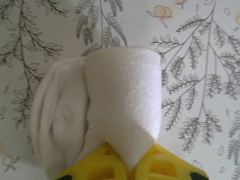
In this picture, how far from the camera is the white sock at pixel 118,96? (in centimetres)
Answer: That's 7.9 cm.
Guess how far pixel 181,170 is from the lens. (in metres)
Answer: Roughly 0.062 m.
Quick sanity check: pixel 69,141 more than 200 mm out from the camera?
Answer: No.
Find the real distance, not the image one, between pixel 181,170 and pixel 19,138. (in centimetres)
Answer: Around 10.0 cm.
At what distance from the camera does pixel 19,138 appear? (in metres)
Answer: Looks like 0.112 m.
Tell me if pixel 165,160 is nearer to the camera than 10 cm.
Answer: Yes.
